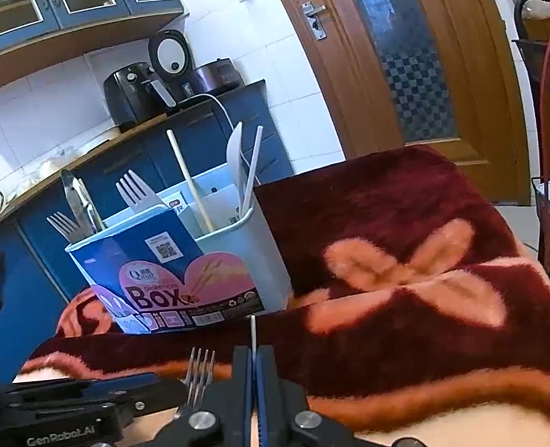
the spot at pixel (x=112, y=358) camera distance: 27cm.
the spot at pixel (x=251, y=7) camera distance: 131cm.
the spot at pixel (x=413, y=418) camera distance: 13cm.
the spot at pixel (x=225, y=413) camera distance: 8cm.
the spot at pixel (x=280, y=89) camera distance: 150cm.
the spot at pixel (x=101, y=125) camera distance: 133cm.
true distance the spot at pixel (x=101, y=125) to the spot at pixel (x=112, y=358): 137cm.
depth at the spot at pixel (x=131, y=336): 30cm.
